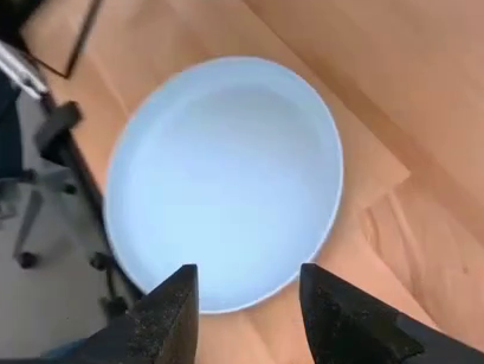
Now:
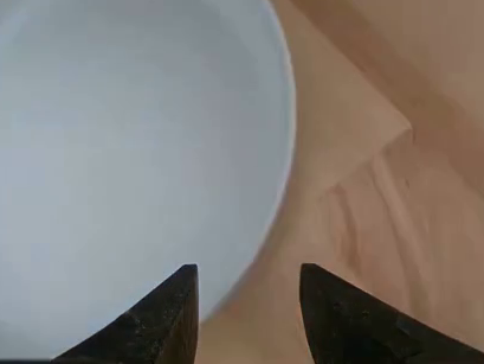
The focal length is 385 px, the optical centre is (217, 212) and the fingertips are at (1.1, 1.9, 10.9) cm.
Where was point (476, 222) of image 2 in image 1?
[448, 229]
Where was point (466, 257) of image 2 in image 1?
[442, 249]
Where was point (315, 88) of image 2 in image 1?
[354, 151]
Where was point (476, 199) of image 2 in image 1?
[448, 216]
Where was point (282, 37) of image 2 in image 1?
[332, 121]
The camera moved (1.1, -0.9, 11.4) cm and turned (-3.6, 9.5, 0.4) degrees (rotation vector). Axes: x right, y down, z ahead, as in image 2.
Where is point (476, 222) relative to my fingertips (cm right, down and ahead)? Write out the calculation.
Same point in image 1: (448, 229)
Lens distortion: small
Without the rotation = (448, 229) rotated by (3.6, -9.5, -0.4) degrees = (368, 203)
Shift in x = 368 - 476 = -108 px
Pixels from centre = 368 - 217 = 151 px
Depth = (focal length * move right - pixels from centre * move ahead) / shift = (385 * 1.1 - 151 * 11.4) / (-108) = (423.5 - 1721.4) / (-108) = -1297.9 / (-108) = 12.0 cm
Right of the camera = (x - centre x) * depth / focal length = (476 - 217) * 12.0 / 385 = 8.1 cm
Down from the camera = (y - centre y) * depth / focal length = (222 - 212) * 12.0 / 385 = 0.3 cm
From the fingertips = (right, down, depth) - fingertips = (8.1, 0.3, 12.0) - (1.1, 1.9, 10.9) = (7.0, -1.6, 1.1) cm
Between the fingers? no
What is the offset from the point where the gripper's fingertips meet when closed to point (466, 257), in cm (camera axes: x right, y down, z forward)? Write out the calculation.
Same point in image 1: (442, 249)
Lens distortion: small
Without the rotation = (442, 249) rotated by (3.6, -9.5, -0.4) degrees = (363, 222)
Shift in x = 363 - 466 = -103 px
Pixels from centre = 363 - 217 = 146 px
Depth = (focal length * move right - pixels from centre * move ahead) / shift = (385 * 1.1 - 146 * 11.4) / (-103) = (423.5 - 1664.4) / (-103) = -1240.9 / (-103) = 12.0 cm
Right of the camera = (x - centre x) * depth / focal length = (466 - 217) * 12.0 / 385 = 7.8 cm
Down from the camera = (y - centre y) * depth / focal length = (257 - 212) * 12.0 / 385 = 1.4 cm
From the fingertips = (right, down, depth) - fingertips = (7.8, 1.4, 12.0) - (1.1, 1.9, 10.9) = (6.7, -0.5, 1.1) cm
Between the fingers? no
